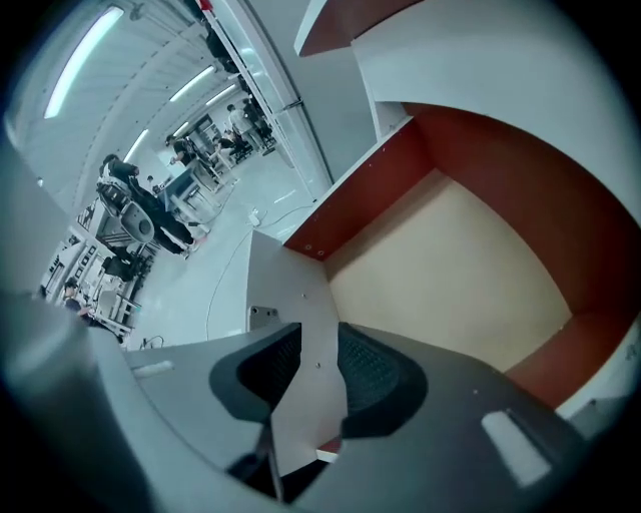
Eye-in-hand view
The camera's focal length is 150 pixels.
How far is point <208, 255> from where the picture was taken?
1392 mm
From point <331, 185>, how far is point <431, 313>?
560 mm
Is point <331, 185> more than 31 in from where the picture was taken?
nope
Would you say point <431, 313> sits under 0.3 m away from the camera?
yep
